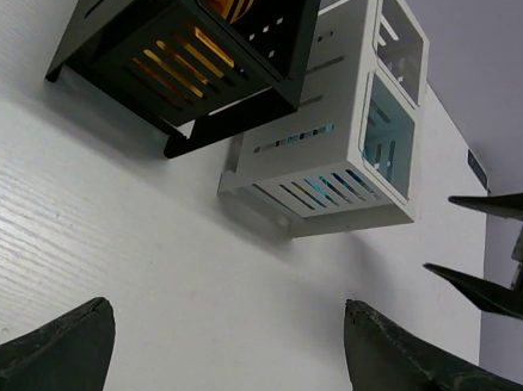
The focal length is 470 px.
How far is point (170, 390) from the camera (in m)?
0.356
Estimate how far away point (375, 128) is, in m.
0.417
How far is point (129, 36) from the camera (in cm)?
26.7
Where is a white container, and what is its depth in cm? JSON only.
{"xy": [331, 168], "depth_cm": 33.4}
